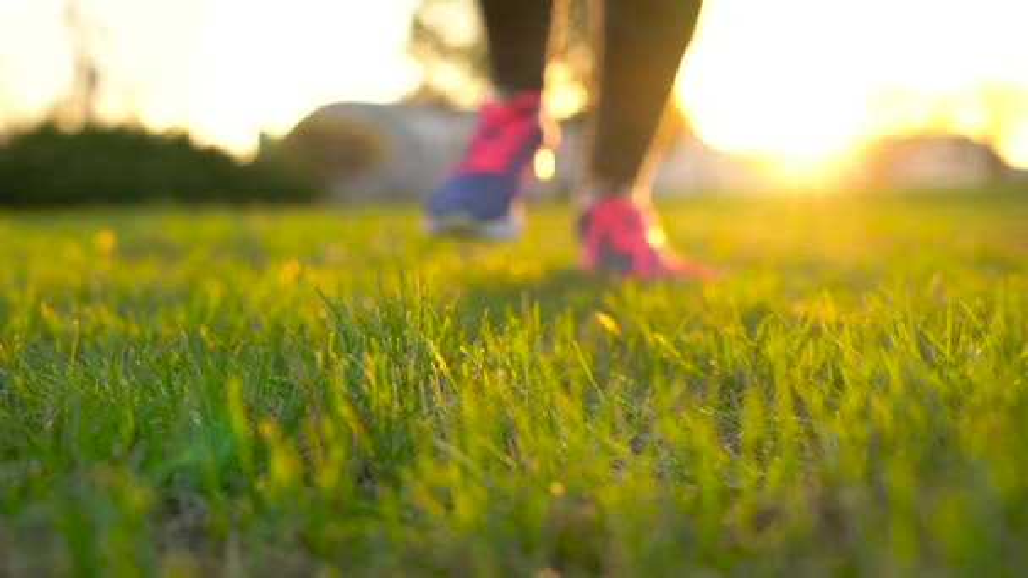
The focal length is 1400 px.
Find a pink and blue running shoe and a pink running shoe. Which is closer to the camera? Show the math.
Pink and blue running shoe: pixel (489, 173), depth ~ 169.6 cm
Pink running shoe: pixel (629, 242), depth ~ 150.7 cm
Compare the depths: 150.7 < 169.6
Answer: pink running shoe
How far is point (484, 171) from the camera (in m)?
1.701
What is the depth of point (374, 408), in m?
0.902
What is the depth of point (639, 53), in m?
1.385
